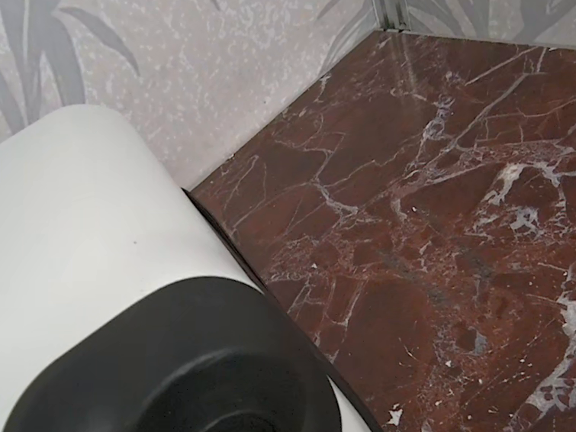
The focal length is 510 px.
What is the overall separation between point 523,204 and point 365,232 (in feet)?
0.440

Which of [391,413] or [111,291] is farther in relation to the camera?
[391,413]

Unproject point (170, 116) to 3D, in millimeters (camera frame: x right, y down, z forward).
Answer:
(-144, -109, 659)

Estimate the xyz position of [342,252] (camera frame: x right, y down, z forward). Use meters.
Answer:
(0.050, 0.034, 0.471)

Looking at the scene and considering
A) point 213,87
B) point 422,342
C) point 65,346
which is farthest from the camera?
point 213,87

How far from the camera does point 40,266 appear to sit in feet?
0.650

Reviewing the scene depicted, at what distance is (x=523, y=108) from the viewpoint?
20.40 inches

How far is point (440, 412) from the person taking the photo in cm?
32.5

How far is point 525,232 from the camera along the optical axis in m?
0.408

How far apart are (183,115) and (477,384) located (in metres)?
0.477

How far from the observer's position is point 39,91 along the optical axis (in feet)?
1.859

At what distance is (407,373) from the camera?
0.355 metres

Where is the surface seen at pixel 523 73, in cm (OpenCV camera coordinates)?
(24.4, -13.3, 55.9)

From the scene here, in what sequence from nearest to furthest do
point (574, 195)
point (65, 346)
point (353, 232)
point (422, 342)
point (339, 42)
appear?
point (65, 346) < point (422, 342) < point (574, 195) < point (353, 232) < point (339, 42)

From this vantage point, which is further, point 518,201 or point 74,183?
point 518,201

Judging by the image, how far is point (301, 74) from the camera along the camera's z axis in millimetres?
740

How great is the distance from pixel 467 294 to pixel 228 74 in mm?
433

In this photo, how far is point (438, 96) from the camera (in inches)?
23.17

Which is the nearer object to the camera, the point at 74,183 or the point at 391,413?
the point at 74,183

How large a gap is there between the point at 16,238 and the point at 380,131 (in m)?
0.429

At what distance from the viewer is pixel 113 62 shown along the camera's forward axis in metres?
0.606

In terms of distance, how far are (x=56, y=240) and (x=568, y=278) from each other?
0.333m

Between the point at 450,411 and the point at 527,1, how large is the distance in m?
0.517
